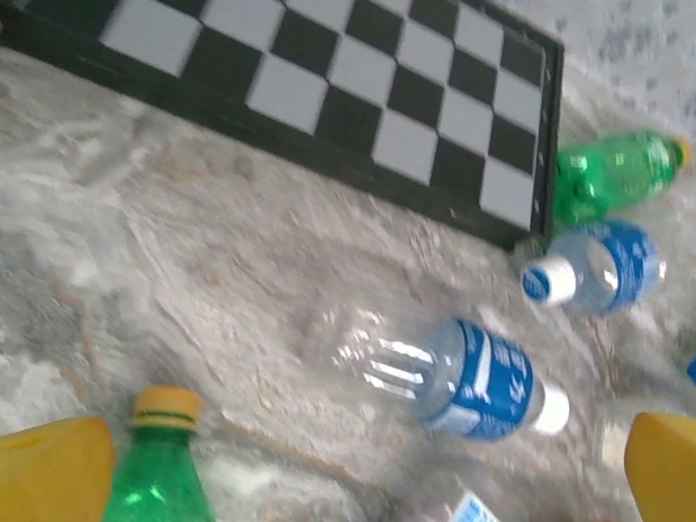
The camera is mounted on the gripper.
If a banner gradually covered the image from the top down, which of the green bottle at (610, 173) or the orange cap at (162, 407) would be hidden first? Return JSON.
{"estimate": "the green bottle"}
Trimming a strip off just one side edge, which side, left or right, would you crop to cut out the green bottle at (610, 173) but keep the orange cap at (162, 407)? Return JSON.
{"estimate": "right"}
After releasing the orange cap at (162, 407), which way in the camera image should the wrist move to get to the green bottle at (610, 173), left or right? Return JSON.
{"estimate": "right"}
